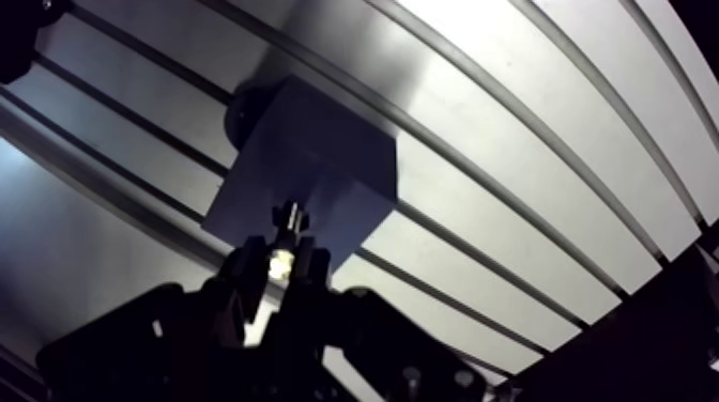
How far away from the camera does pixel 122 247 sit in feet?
0.99

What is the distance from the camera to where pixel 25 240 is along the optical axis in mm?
315

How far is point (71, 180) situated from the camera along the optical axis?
27.0 cm

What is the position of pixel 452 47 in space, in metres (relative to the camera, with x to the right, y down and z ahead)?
(0.055, -0.093, 0.215)

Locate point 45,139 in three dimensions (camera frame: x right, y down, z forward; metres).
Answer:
(-0.253, -0.059, 0.261)

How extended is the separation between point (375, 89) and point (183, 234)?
0.19m

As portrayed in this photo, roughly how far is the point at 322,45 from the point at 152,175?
0.520 feet

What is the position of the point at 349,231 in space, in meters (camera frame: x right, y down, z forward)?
(-0.003, 0.009, 0.199)

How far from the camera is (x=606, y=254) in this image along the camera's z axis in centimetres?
28.5

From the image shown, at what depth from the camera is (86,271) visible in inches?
12.90

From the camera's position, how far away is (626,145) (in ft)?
0.75

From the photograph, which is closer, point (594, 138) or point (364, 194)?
point (364, 194)

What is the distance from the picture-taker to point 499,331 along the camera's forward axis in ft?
1.14

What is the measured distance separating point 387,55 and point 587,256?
0.715 ft

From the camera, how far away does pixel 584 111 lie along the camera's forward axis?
221mm

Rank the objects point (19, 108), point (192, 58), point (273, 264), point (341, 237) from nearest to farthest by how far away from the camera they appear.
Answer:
point (273, 264) < point (341, 237) < point (192, 58) < point (19, 108)

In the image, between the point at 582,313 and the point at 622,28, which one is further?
the point at 582,313

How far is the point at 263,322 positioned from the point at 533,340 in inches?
9.85

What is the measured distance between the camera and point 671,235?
0.27 meters

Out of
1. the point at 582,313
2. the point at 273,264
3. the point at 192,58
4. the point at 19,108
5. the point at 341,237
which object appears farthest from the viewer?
the point at 582,313

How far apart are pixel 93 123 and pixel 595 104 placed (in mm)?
342

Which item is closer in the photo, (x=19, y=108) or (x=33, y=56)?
(x=33, y=56)

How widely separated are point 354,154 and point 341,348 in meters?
0.10
